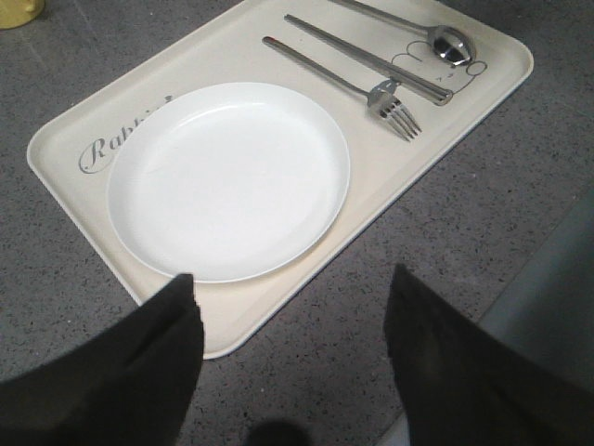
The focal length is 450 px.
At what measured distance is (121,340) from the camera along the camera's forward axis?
0.08 m

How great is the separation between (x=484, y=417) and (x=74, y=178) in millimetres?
374

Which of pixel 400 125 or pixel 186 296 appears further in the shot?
pixel 400 125

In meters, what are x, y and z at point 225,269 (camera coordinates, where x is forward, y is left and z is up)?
(0.316, 0.050, -0.047)

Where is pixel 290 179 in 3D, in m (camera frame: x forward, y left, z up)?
(0.353, 0.005, 0.018)

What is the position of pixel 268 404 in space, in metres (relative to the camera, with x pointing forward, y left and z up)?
(0.272, 0.017, -0.120)

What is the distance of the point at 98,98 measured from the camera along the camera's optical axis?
41.4cm

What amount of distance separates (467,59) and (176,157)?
0.27 m

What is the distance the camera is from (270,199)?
346 mm

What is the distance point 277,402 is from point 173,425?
0.626ft

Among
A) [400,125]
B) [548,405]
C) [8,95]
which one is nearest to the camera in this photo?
[548,405]

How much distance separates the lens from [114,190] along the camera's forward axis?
34.6 centimetres

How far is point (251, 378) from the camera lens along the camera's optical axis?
28.1 centimetres

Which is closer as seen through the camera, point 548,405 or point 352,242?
point 548,405

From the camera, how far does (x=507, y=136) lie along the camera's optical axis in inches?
14.25

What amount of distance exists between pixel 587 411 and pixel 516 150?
0.33m

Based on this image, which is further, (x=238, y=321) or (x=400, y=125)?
(x=400, y=125)

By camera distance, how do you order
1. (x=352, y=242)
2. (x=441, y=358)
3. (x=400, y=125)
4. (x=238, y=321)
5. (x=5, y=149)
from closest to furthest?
(x=441, y=358)
(x=238, y=321)
(x=352, y=242)
(x=400, y=125)
(x=5, y=149)

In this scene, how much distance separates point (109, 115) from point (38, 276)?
6.07 inches

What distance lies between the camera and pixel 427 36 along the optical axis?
421 millimetres

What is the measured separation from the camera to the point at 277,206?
0.34 metres

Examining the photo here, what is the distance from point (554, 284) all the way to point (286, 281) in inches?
6.85

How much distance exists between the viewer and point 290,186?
350mm
